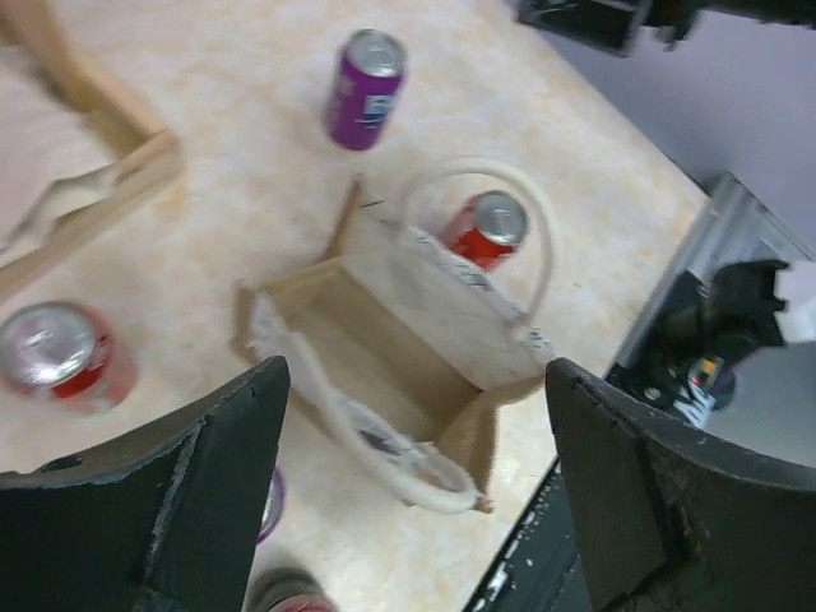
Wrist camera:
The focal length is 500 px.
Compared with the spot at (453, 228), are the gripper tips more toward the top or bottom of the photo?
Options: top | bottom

bottom

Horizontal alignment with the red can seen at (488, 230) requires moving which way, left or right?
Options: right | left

right

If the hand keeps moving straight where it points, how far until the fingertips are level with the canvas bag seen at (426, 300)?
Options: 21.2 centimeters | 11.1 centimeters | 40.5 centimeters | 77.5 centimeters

21.2 centimeters

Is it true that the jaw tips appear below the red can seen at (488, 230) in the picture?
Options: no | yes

yes

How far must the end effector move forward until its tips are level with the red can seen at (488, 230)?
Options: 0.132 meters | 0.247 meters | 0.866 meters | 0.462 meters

0.247 meters

